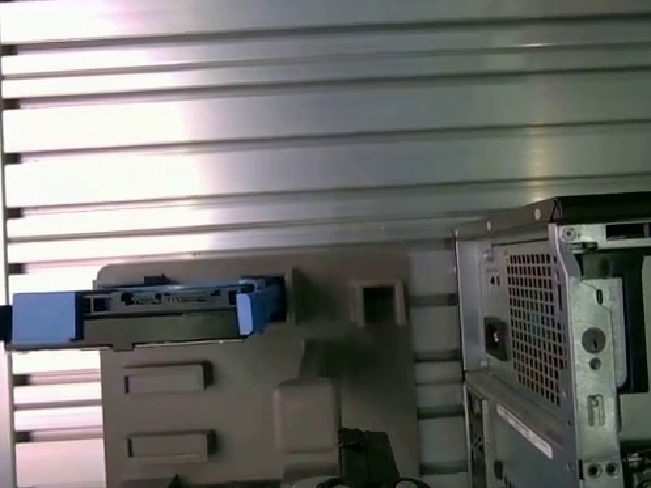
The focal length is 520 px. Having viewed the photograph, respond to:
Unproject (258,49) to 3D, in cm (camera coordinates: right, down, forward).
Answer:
(-4.9, -14.2, 37.8)

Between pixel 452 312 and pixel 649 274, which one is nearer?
pixel 649 274

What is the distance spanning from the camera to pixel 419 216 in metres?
0.37

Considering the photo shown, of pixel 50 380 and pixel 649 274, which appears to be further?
pixel 50 380

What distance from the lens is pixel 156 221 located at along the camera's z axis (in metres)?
0.37

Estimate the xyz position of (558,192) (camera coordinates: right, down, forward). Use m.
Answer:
(0.170, -0.037, 0.373)

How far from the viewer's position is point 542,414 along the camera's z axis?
248 mm

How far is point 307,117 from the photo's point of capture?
1.233ft

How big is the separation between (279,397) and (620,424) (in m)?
0.14

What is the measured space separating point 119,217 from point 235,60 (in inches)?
5.54

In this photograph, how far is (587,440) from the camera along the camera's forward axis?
0.638 feet

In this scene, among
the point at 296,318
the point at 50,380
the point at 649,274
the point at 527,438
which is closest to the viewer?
the point at 649,274

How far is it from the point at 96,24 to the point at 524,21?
31.5cm

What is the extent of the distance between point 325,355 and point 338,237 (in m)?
0.08

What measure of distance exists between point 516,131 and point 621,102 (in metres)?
0.08

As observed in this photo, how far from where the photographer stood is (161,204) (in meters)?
0.37

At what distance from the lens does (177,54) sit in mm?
378

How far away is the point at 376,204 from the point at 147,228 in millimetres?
165

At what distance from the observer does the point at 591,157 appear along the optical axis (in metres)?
0.38

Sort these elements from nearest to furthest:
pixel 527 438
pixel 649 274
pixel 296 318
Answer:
pixel 649 274 < pixel 527 438 < pixel 296 318

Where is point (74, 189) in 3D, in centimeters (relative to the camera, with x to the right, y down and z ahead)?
(-18.1, -4.0, 37.4)

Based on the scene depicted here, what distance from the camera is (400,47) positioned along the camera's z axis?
1.240 ft

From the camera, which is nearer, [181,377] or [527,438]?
[527,438]
